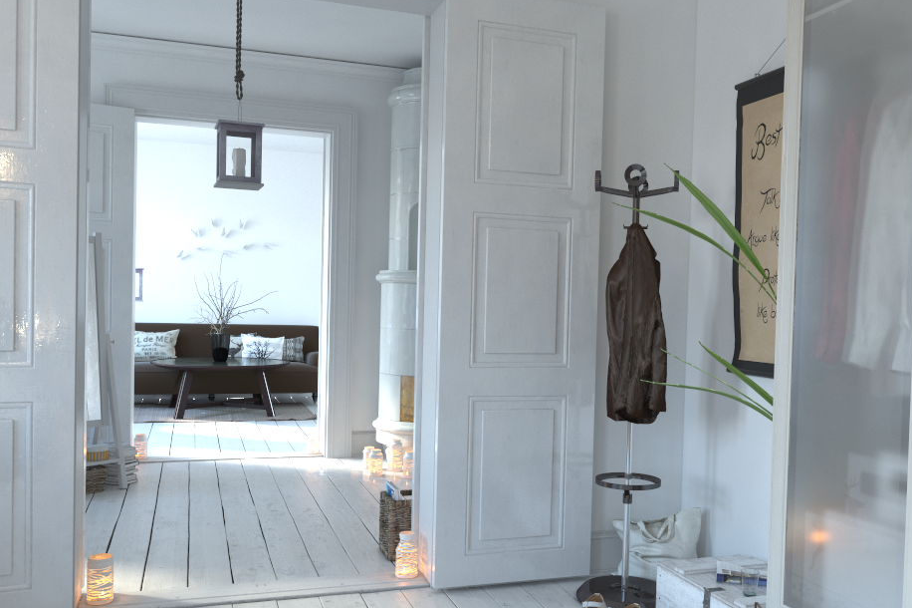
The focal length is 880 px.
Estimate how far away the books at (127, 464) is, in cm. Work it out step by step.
Endpoints: (96, 464), (135, 469)
Real size ≈ 23.1 cm
Apparent size = √((135 − 96)² + (469 − 464)²) = 39 px
Depth = focal length × real size ÷ apparent size = 880 × 23.1 ÷ 39 = 521.2 cm
